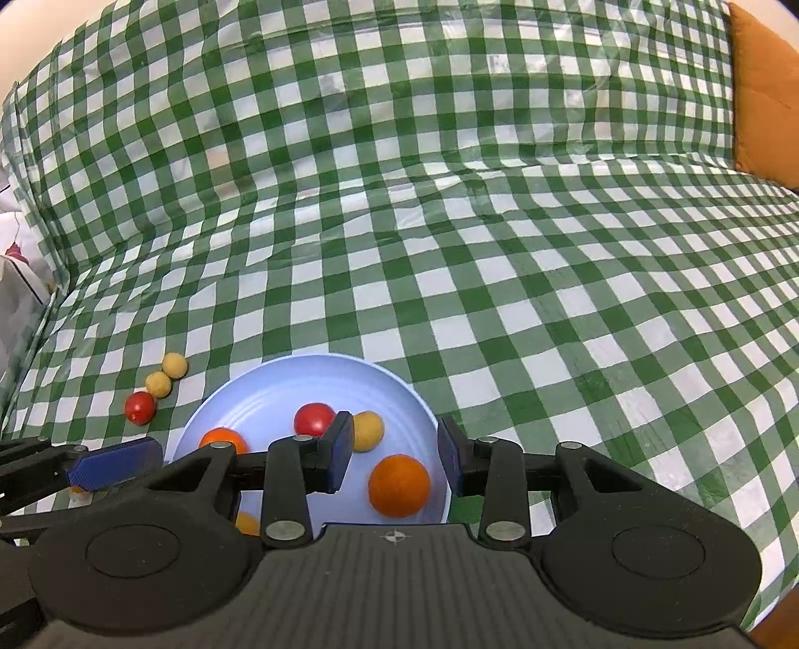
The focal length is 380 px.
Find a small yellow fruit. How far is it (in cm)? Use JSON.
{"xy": [370, 429], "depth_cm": 23.7}
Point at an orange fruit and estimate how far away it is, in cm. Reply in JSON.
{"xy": [398, 481], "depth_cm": 20.0}
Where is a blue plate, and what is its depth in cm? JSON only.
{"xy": [256, 404], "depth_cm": 27.9}
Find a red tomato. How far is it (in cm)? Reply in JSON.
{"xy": [140, 406], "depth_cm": 27.7}
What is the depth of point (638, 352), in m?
0.272
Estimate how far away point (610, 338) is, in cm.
28.6
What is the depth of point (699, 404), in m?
0.224
